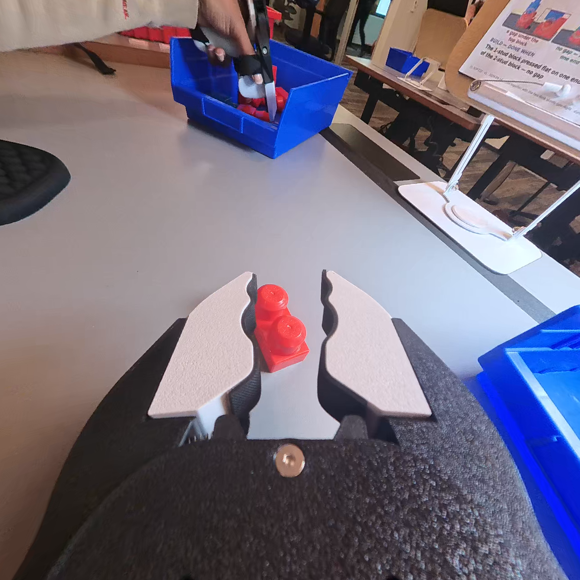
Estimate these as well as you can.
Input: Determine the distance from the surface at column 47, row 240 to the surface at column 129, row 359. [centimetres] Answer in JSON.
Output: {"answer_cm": 15}
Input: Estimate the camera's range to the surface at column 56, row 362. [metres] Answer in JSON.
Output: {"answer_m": 0.17}
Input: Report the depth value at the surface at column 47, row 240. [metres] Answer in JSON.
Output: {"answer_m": 0.22}
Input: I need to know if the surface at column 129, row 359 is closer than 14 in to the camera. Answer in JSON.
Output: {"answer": true}
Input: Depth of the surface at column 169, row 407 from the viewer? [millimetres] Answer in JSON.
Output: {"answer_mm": 63}
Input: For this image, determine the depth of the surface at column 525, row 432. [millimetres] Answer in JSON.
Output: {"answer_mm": 178}
